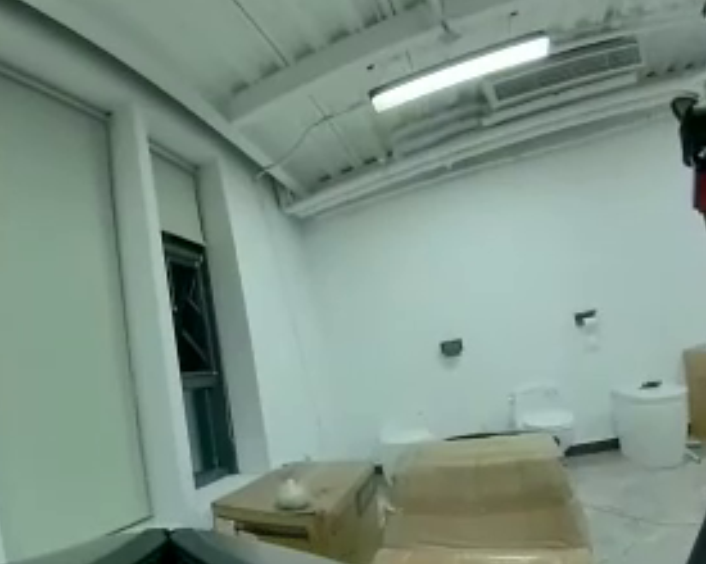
Operator: Distance between the spot at pixel (383,178) and the spot at pixel (124,73) please
Answer in centimetres.
Robot: 217 centimeters
Operator: Which of these two is further from the camera: the spot at pixel (383,178), the spot at pixel (124,73)?
Robot: The spot at pixel (383,178)
Operator: distance from camera to the spot at pixel (522,224) (centimetres)?
Robot: 342 centimeters
Operator: From the spot at pixel (52,462), how far is the spot at pixel (26,242) (centimetres)?
Robot: 86 centimeters
Operator: what is distance of the spot at pixel (409,170) to the camera
Answer in centimetres.
Robot: 336 centimeters
Operator: From the camera's point of view, is the spot at pixel (155,152) more than 92 centimeters away? Yes or no?
Robot: Yes
